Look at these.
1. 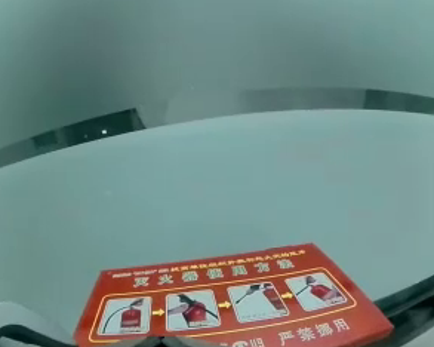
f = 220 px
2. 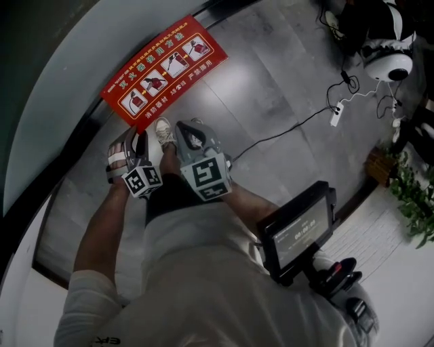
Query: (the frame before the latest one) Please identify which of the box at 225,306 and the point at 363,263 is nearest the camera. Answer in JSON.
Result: {"estimate": "box at 225,306"}
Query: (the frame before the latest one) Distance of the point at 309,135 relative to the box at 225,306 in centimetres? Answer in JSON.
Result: {"estimate_cm": 36.7}
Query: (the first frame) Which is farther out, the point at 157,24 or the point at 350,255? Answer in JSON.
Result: {"estimate": "point at 350,255"}
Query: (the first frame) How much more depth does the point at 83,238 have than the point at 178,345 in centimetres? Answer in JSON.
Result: {"estimate_cm": 30.1}
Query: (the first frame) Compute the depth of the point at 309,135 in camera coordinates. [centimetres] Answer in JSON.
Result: {"estimate_cm": 46.5}
